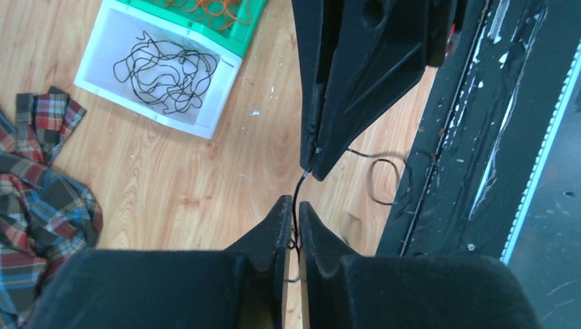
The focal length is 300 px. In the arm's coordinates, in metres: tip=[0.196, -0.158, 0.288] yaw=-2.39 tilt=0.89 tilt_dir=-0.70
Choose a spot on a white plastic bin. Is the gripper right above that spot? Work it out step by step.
White plastic bin: pixel (122, 24)
Going straight down, the gripper lands at: (326, 181)
Gap right in the image: about -0.272 m
Gap up in the image: about 0.209 m
Image right, in the arm's axes = (cos(yaw), sin(yaw)) = (cos(-2.39), sin(-2.39)) = (-0.731, -0.683)
Image up, in the arm's axes = (-sin(yaw), cos(yaw)) = (0.683, -0.731)
Move = gap right * image right + gap up * image up = -0.272 * (-0.731, -0.683) + 0.209 * (0.683, -0.731) = (0.342, 0.033) m
Goal = tip + move = (0.196, -0.158) + (0.342, 0.033) = (0.538, -0.125) m
Length of the move = sqrt(0.342^2 + 0.033^2) = 0.344 m
Lined up (within 0.02 m)? 0.344 >= 0.02, so no
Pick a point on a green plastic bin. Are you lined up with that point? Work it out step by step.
Green plastic bin: pixel (235, 38)
Going straight down, the gripper lands at: (326, 181)
Gap right in the image: about -0.119 m
Gap up in the image: about 0.189 m
Image right, in the arm's axes = (cos(yaw), sin(yaw)) = (cos(-2.39), sin(-2.39)) = (-0.731, -0.683)
Image up, in the arm's axes = (-sin(yaw), cos(yaw)) = (0.683, -0.731)
Move = gap right * image right + gap up * image up = -0.119 * (-0.731, -0.683) + 0.189 * (0.683, -0.731) = (0.216, -0.057) m
Goal = tip + move = (0.196, -0.158) + (0.216, -0.057) = (0.412, -0.215) m
Length of the move = sqrt(0.216^2 + (-0.057)^2) = 0.223 m
Lined up (within 0.02 m)? 0.223 >= 0.02, so no
